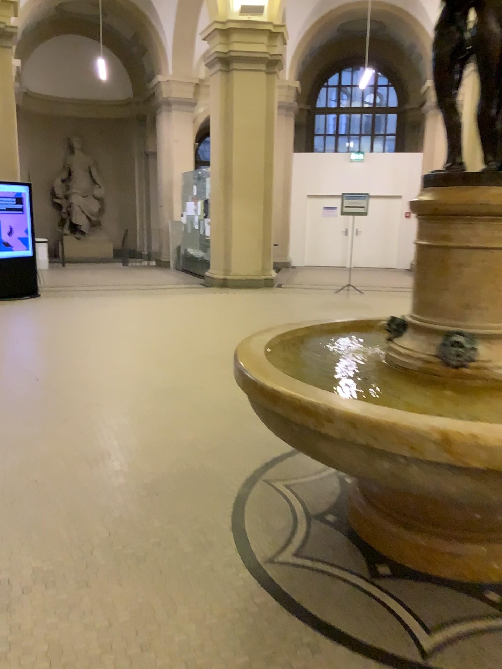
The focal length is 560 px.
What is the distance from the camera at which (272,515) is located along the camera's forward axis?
2.61m

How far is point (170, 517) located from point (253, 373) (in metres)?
0.93

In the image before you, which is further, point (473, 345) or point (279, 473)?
point (279, 473)

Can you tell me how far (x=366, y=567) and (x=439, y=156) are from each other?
1667 millimetres

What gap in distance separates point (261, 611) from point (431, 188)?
5.62 feet

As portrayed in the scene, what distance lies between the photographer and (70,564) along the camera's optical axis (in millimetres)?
2211

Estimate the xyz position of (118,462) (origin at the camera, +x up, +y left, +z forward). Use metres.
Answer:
(-0.76, 0.74, 3.12)

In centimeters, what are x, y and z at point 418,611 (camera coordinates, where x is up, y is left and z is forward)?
(-101, -60, 197)

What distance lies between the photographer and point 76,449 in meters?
3.29

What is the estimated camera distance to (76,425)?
11.9ft

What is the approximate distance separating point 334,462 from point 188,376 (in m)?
2.94

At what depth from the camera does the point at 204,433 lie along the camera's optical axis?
356 cm

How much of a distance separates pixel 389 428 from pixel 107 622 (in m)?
1.17

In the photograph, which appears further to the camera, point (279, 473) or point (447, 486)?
point (279, 473)

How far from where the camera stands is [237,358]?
7.60 ft

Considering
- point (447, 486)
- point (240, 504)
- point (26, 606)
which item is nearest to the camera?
point (447, 486)

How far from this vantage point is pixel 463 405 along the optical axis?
80.5 inches

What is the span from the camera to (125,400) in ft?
13.5

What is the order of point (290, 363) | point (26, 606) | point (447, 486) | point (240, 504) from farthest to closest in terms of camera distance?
1. point (290, 363)
2. point (240, 504)
3. point (26, 606)
4. point (447, 486)

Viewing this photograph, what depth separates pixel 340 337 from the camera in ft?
10.1

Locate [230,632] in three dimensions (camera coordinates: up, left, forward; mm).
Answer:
(-1022, 66, 1862)

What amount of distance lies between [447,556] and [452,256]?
117 cm
